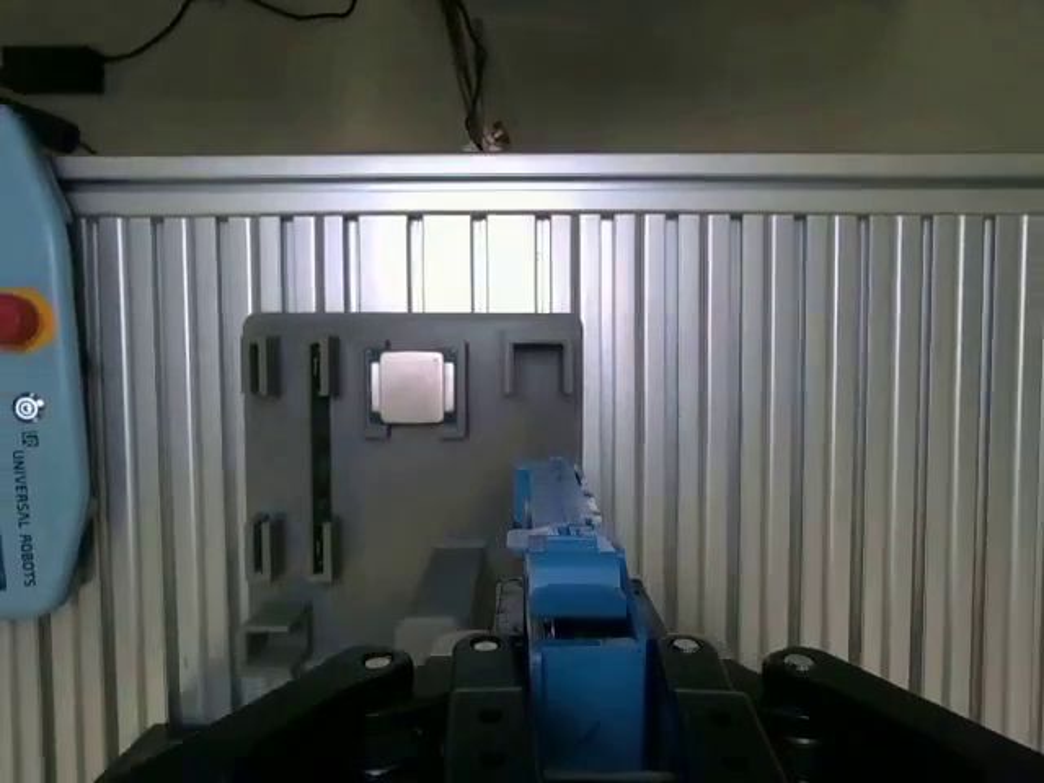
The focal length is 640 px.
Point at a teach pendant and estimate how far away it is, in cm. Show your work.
Pixel: (33, 376)
Edges: (45, 155), (45, 614)
Apparent size = 614 - 155 = 459 px
Physical size ≈ 26.7 cm
Depth = focal length × physical size / apparent size = 640 × 26.7 / 459 = 37.2 cm
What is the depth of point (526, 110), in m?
1.205
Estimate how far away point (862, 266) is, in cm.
40.1
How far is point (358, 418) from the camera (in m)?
0.391
